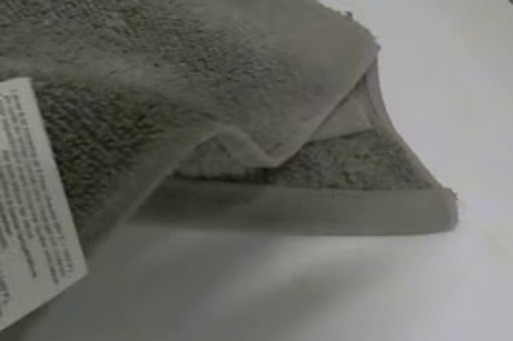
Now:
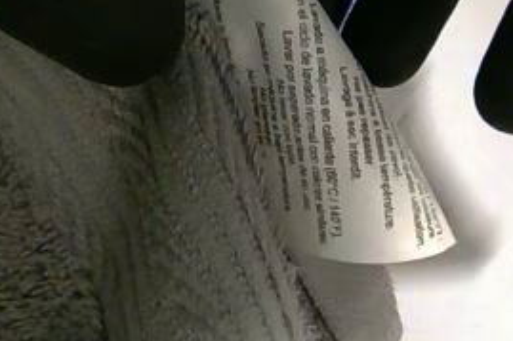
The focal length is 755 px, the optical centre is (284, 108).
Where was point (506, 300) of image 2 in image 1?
[478, 258]
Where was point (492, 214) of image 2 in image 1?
[459, 180]
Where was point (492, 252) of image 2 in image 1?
[461, 214]
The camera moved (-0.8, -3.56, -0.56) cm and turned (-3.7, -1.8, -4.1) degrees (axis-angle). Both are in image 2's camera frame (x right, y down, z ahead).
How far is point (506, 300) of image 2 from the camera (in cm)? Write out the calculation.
Same point in image 1: (478, 258)
Lens distortion: small
Without the rotation = (478, 258) rotated by (3.7, 1.8, 4.1) degrees = (492, 223)
Shift in y = 223 − 300 = -77 px
Pixels from centre = 223 − 108 = 115 px
Depth = (focal length × move down − pixels from centre × move ahead) ÷ shift = (755 × (-3.56) − 115 × (-0.56)) ÷ (-77) = (-2687.8 − (-64.4)) ÷ (-77) = -2623.4 ÷ (-77) = 34.1 cm
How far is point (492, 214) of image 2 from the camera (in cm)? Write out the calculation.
Same point in image 1: (459, 180)
Lens distortion: small
Without the rotation = (459, 180) rotated by (3.7, 1.8, 4.1) degrees = (479, 145)
Shift in y = 145 − 214 = -69 px
Pixels from centre = 145 − 108 = 37 px
Depth = (focal length × move down − pixels from centre × move ahead) ÷ shift = (755 × (-3.56) − 37 × (-0.56)) ÷ (-69) = (-2687.8 − (-20.72)) ÷ (-69) = -2667.08 ÷ (-69) = 38.7 cm
